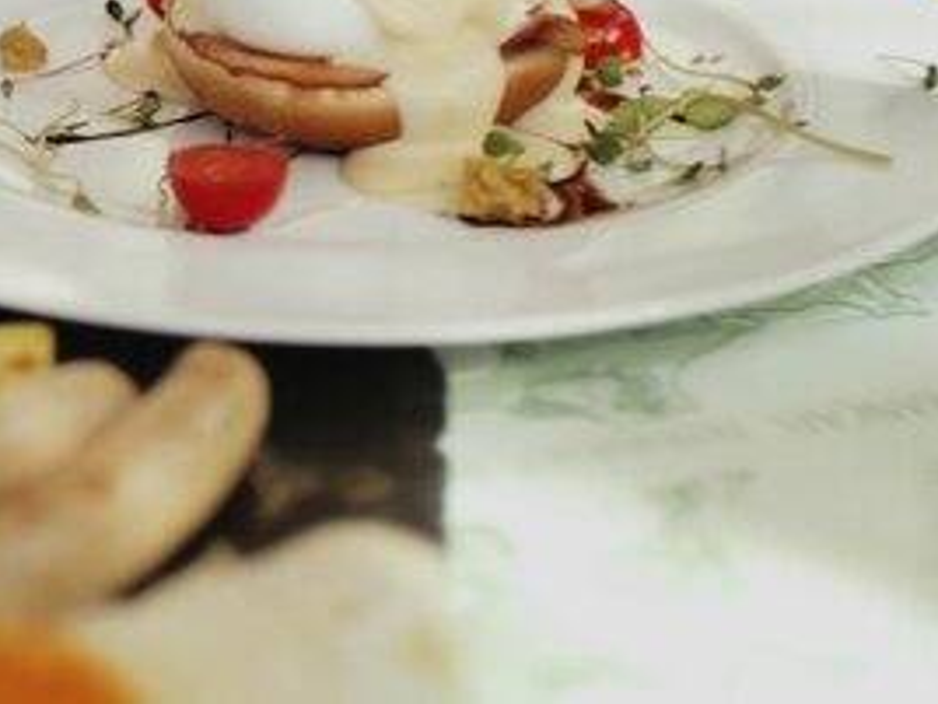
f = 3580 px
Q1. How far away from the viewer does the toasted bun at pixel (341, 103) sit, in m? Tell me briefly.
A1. The camera sees the toasted bun at pixel (341, 103) at a depth of 0.740 m.

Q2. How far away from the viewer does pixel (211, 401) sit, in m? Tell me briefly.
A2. The camera sees pixel (211, 401) at a depth of 0.579 m.

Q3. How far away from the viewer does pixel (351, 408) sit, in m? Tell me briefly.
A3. The camera sees pixel (351, 408) at a depth of 0.625 m.

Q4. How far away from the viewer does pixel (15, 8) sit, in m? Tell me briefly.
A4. The camera sees pixel (15, 8) at a depth of 0.812 m.

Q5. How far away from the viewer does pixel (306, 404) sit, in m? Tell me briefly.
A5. The camera sees pixel (306, 404) at a depth of 0.626 m.

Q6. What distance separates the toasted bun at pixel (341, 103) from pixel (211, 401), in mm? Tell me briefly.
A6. Pixel (211, 401) lies at a distance from the toasted bun at pixel (341, 103) of about 173 mm.

